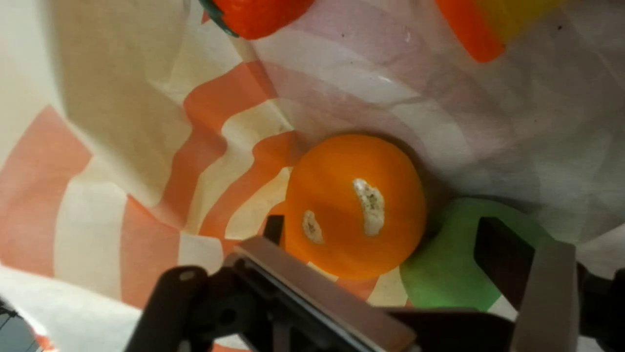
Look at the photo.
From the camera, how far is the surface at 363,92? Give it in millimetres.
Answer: 181
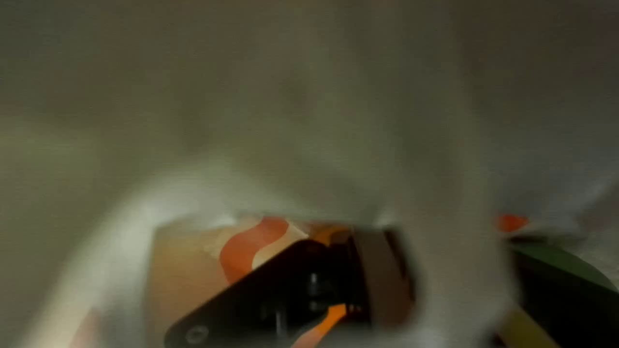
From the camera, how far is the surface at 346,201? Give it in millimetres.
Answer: 157
